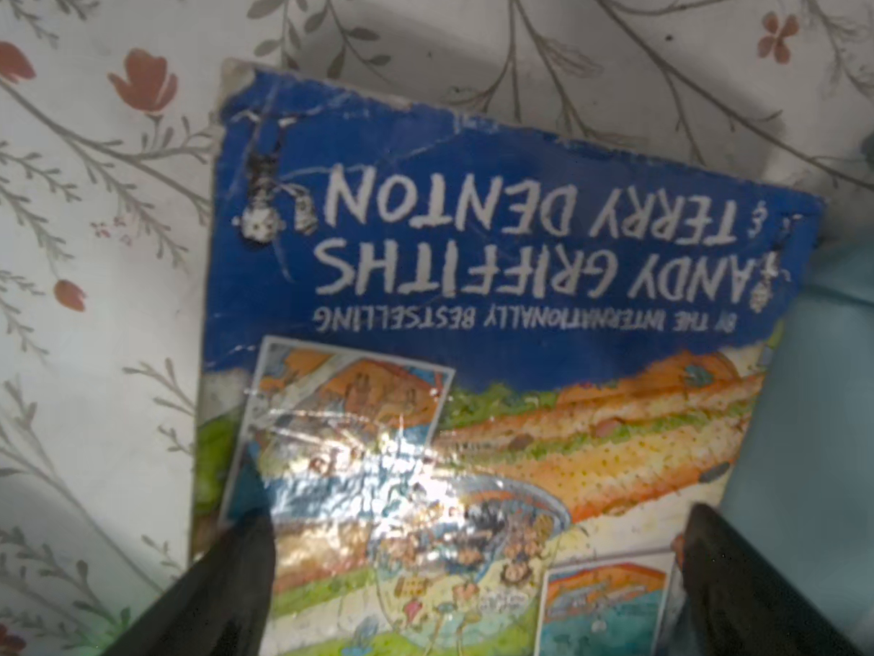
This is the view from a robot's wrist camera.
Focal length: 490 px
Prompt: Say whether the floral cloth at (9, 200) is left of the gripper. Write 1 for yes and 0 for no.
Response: 1

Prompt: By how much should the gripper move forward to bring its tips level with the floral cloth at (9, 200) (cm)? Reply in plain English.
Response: About 3.8 centimeters, forward only.

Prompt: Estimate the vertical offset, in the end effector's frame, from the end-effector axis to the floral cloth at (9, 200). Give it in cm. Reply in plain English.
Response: Target offset 5.1 centimeters up.

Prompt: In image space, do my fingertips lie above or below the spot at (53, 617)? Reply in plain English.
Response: In the image, the fingertips are above the spot at (53, 617).

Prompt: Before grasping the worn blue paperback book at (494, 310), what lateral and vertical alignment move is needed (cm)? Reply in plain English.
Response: 0.5 centimeters right and 3.4 centimeters up, roughly.

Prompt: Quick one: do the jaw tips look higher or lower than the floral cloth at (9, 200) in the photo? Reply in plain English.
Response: In the photo, the jaw tips appear lower than the floral cloth at (9, 200).

